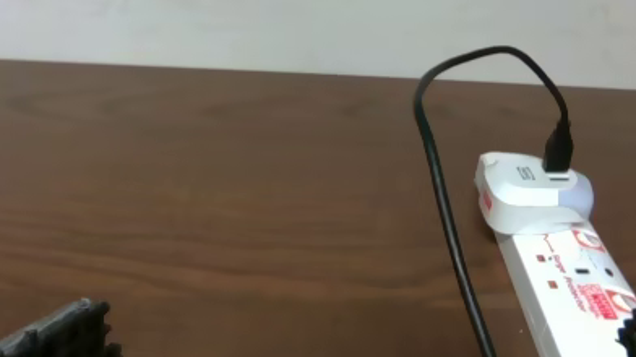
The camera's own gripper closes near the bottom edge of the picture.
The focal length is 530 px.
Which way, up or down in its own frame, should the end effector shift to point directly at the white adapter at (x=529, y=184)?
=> down
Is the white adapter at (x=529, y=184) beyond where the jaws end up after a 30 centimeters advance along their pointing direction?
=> No
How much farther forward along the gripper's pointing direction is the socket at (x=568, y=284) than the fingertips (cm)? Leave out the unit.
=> 17.6
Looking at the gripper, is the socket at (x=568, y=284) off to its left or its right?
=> right
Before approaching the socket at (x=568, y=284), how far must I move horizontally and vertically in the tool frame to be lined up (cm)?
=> 12.1 right, 12.3 down
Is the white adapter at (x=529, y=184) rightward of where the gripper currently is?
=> Yes
